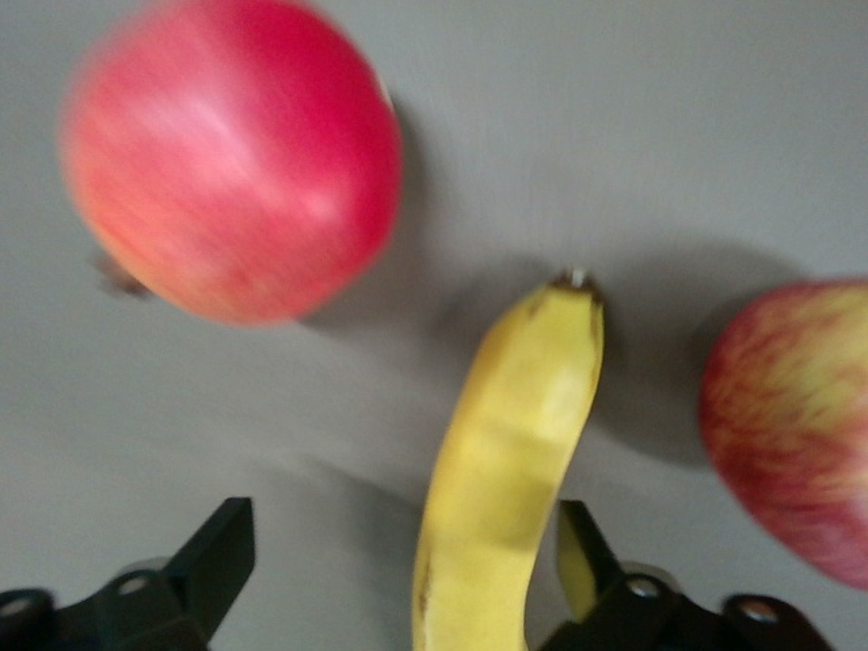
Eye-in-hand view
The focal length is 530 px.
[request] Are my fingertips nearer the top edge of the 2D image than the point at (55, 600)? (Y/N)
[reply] Y
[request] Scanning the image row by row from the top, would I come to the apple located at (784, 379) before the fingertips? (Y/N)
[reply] Y
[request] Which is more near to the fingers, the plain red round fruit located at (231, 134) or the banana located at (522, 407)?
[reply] banana
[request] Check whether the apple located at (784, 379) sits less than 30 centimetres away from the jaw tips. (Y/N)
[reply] Y
